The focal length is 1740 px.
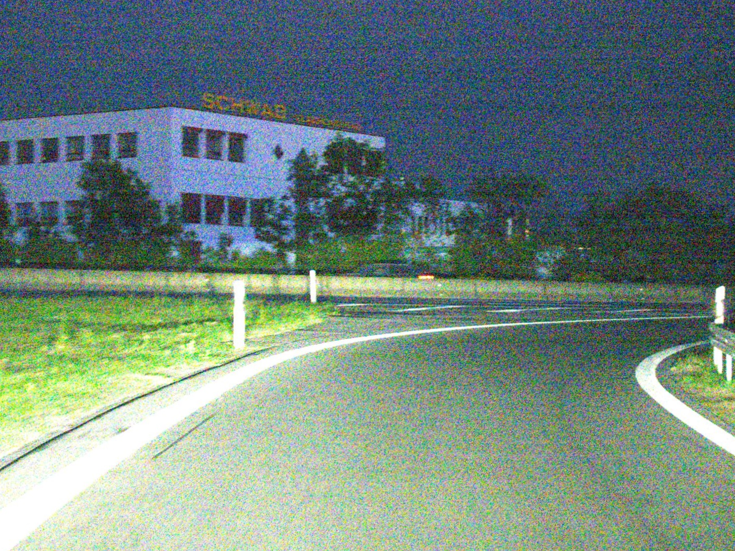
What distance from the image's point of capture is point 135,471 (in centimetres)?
1185

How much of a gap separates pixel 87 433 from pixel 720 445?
5.51 metres

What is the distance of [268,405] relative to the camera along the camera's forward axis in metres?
17.3

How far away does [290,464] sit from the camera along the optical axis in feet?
42.0

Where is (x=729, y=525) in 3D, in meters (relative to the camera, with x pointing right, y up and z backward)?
(2.19, -1.51, -10.58)

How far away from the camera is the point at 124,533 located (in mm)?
9373

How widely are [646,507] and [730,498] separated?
0.87 meters

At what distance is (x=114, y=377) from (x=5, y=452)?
6544 millimetres

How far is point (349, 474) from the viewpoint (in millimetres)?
12262

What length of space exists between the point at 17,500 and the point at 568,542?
3.27 metres

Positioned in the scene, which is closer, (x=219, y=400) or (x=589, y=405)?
(x=219, y=400)

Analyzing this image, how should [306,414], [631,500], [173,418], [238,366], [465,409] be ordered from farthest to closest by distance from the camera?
1. [238,366]
2. [465,409]
3. [306,414]
4. [173,418]
5. [631,500]

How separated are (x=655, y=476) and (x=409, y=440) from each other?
2.66m

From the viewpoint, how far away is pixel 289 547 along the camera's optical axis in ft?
29.9

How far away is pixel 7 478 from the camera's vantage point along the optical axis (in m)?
11.7

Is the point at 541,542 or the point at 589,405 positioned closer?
the point at 541,542

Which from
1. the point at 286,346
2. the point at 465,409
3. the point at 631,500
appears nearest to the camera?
the point at 631,500

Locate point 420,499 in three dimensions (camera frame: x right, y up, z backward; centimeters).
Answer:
(34, -143, -1117)

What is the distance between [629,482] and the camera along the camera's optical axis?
40.4 ft

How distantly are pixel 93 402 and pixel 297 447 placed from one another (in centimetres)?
414

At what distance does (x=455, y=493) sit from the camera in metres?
11.4

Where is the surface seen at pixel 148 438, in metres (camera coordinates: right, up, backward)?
(-1.75, -1.30, -13.90)

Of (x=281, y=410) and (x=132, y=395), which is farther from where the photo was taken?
(x=132, y=395)
